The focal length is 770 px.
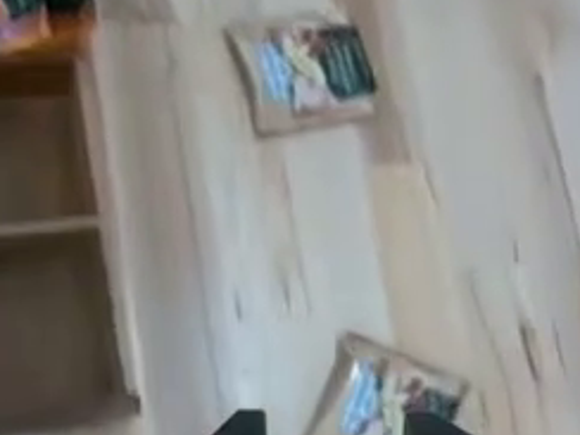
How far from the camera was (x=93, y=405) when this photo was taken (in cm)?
31.8

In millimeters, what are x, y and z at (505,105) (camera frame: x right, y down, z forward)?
(127, -65, 474)

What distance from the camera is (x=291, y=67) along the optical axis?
42.9 cm

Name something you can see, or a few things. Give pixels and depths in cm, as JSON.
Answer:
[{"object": "pale sachet", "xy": [383, 405], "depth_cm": 38.3}]

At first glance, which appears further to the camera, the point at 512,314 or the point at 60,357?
the point at 512,314

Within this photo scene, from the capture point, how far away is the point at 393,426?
0.381 meters

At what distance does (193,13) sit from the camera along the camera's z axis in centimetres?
42.9

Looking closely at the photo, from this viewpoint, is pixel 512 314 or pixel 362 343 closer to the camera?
pixel 362 343

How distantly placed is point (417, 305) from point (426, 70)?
0.141 meters

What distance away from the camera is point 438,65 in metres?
0.468

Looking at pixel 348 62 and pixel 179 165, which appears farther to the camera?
pixel 348 62

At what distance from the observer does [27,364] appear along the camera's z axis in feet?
1.106

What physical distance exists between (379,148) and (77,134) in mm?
164

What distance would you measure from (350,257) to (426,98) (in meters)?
0.111

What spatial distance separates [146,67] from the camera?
0.409 meters

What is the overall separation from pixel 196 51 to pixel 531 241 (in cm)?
21.6

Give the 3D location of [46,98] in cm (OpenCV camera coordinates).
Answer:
(-11.6, -5.6, 37.2)

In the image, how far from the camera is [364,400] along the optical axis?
381mm
